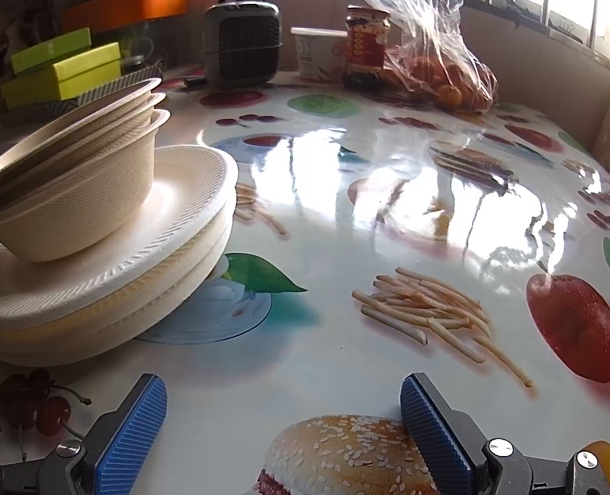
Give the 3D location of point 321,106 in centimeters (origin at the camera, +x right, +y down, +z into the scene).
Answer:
(2.1, -16.9, 38.2)

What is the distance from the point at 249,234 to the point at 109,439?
0.134 m

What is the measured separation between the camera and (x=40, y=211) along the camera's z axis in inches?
4.08

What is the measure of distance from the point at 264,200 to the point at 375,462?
0.163 m

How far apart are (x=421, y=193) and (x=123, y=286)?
0.200m

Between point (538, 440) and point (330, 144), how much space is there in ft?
0.864

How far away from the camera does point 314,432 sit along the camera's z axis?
0.104 m

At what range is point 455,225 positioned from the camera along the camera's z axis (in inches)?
8.06

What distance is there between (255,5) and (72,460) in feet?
1.700

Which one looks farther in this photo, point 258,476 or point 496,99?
point 496,99

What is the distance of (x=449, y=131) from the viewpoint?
1.167 ft

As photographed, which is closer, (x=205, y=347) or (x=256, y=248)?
(x=205, y=347)

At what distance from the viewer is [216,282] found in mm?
157

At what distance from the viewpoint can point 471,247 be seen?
7.41 inches

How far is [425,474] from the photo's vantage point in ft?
0.299

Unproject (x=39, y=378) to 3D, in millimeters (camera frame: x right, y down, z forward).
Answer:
(-117, 55, 107)

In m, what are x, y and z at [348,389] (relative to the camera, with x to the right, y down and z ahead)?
(0.017, 0.052, 0.118)

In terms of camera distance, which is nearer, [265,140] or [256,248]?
[256,248]

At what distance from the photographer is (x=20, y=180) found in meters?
0.092

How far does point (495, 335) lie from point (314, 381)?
90 mm

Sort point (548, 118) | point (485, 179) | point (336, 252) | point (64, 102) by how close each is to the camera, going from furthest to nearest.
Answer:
point (548, 118)
point (64, 102)
point (485, 179)
point (336, 252)

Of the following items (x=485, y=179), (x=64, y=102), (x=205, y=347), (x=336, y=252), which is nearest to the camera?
(x=205, y=347)

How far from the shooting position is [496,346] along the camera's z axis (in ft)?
0.439
